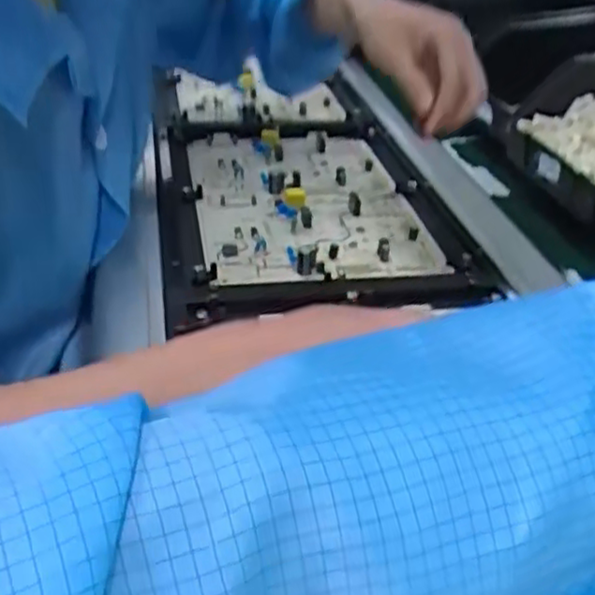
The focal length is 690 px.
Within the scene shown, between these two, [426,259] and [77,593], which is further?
[426,259]

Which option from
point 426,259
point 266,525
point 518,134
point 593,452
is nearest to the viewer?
point 266,525

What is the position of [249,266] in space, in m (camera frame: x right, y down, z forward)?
(-0.037, -0.024, 0.540)

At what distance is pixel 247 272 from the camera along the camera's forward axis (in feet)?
1.742

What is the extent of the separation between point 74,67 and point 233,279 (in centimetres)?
18.8

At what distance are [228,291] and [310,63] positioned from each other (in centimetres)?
32.4

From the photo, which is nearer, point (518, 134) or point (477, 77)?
point (477, 77)

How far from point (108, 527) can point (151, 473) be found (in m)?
0.017

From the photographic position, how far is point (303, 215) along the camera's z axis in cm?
60.2

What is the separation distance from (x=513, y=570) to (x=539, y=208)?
49.2 centimetres

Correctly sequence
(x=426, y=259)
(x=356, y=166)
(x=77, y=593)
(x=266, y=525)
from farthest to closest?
(x=356, y=166), (x=426, y=259), (x=266, y=525), (x=77, y=593)

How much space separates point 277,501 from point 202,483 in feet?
0.060

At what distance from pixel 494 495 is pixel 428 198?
49.7 centimetres

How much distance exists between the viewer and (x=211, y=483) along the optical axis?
6.40 inches

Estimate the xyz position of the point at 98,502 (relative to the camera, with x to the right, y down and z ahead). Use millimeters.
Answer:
(-43, 45, 150)

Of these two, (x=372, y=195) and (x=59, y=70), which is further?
(x=372, y=195)

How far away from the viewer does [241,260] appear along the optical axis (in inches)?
21.70

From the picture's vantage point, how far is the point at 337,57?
676 mm

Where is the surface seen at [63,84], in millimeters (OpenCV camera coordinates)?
(-139, -126, 413)

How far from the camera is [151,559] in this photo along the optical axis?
6.08 inches

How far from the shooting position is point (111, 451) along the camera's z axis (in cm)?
16.2

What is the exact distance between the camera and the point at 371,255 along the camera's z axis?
1.859ft

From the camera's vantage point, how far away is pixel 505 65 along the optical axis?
66.1cm
